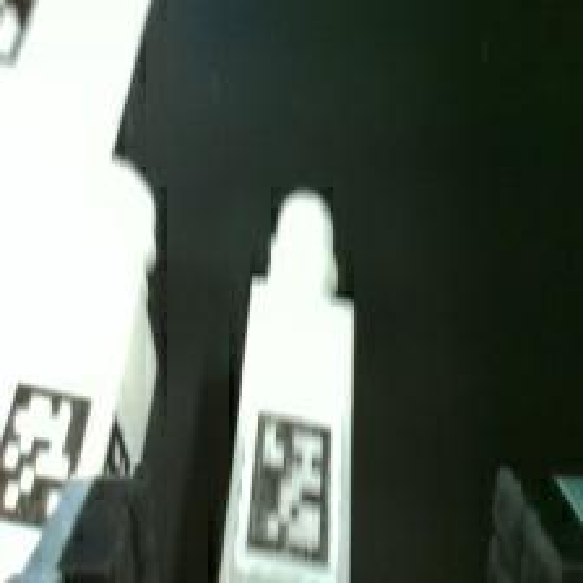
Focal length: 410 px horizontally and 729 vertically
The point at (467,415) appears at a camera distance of 0.148 m.
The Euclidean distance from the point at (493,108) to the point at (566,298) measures 0.063 m.
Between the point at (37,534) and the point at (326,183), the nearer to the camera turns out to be the point at (37,534).
